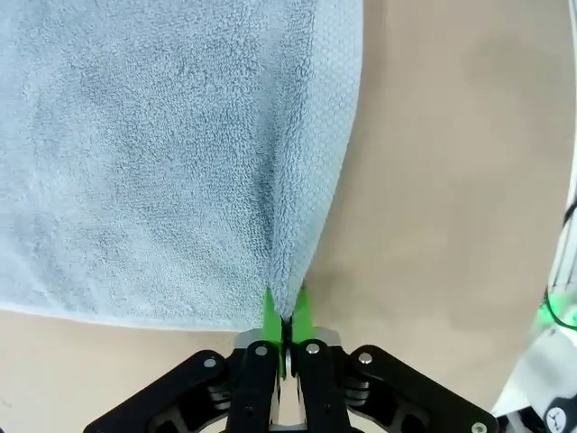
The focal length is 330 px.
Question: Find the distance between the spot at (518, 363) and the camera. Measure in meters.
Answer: Approx. 0.340 metres.

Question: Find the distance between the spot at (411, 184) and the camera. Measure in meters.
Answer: Approx. 0.137 metres.

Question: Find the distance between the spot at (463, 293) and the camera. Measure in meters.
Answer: Approx. 0.156 metres.

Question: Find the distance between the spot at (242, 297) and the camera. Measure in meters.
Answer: Approx. 0.159 metres.

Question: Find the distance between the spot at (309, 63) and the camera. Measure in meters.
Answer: Approx. 0.110 metres.

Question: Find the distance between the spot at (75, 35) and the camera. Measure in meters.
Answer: Approx. 0.113 metres.

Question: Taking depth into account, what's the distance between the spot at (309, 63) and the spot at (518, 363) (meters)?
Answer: Approx. 0.460 metres.

